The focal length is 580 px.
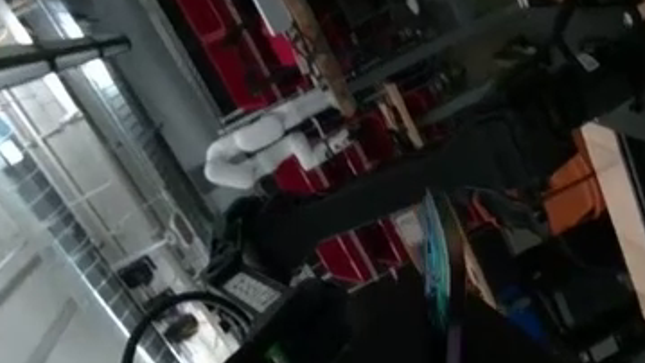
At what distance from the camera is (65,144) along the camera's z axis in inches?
176.33

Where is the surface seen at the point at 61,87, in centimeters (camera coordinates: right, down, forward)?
(-190.6, -69.0, 454.3)

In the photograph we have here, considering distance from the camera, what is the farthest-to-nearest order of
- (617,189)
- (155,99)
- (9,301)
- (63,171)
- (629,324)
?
(155,99)
(63,171)
(9,301)
(629,324)
(617,189)

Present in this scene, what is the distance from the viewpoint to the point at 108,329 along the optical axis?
4.512 meters

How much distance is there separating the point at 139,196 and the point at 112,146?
43.9 cm

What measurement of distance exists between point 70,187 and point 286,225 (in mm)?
4271

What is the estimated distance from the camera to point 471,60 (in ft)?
10.371

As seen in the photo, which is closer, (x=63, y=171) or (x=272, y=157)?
(x=272, y=157)

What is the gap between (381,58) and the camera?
253.6cm

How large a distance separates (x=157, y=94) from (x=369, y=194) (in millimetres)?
4705

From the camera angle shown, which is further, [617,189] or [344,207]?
[617,189]

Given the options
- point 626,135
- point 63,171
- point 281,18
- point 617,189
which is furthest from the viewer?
point 63,171

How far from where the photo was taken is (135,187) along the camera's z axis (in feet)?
15.797

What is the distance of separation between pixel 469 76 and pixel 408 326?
10.718ft

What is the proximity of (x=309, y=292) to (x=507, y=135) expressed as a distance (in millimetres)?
221

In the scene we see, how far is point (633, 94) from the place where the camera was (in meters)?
0.469

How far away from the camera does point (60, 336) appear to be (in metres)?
4.115

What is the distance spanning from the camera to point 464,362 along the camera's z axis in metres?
0.076

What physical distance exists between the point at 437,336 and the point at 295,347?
0.790ft

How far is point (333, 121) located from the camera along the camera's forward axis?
257.4 cm

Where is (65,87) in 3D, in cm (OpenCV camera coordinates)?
(-189.4, -69.6, 457.7)

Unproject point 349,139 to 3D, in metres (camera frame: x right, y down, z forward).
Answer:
(0.128, -0.188, 2.634)
